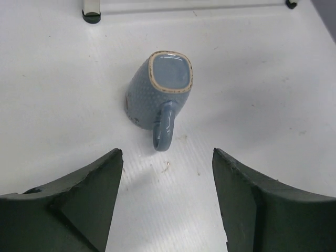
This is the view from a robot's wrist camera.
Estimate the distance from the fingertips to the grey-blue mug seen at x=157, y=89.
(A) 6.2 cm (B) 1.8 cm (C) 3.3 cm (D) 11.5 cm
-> (A)
